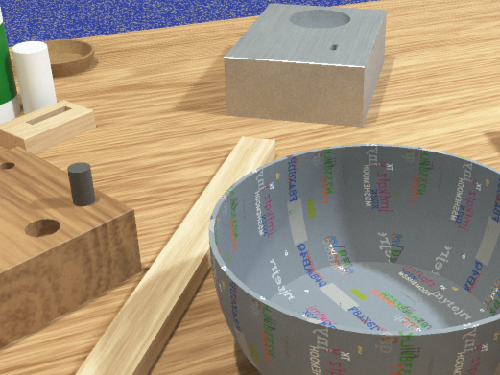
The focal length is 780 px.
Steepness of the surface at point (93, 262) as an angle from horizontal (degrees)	90
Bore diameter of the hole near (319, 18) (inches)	2.1
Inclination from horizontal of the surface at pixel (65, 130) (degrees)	90
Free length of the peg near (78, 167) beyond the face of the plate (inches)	0.8
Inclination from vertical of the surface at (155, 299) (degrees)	90
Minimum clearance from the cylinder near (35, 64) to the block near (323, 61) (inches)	5.3
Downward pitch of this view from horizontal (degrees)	29
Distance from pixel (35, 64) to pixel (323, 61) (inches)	8.5
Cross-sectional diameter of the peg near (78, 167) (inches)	0.5
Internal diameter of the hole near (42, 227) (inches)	0.7
